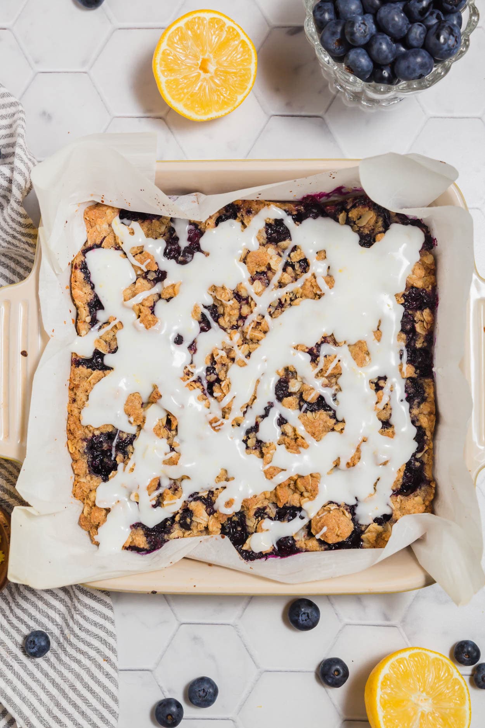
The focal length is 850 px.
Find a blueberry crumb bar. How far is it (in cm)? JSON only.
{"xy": [253, 375], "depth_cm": 47.2}
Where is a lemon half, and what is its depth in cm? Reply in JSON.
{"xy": [205, 65], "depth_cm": 47.7}
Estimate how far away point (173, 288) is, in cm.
46.9
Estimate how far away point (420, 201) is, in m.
0.460
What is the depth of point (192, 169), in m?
0.451
